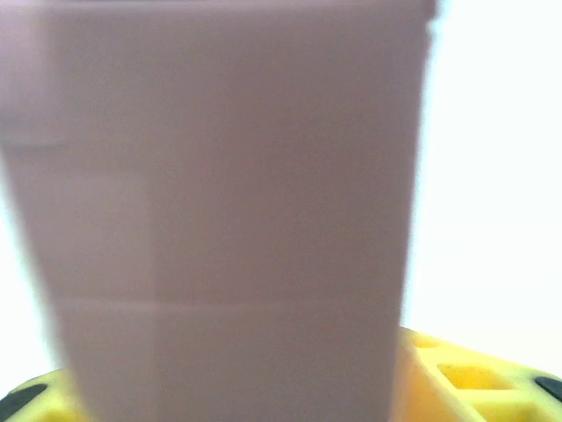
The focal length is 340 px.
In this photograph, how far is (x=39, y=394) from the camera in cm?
6.2

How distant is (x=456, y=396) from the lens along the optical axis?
2.31 inches

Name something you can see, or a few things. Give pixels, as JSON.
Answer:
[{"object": "box", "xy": [229, 221]}]

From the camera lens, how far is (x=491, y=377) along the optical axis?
0.218ft

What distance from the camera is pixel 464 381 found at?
0.233ft

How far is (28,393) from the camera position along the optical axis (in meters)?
0.062

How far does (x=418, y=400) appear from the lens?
65 millimetres
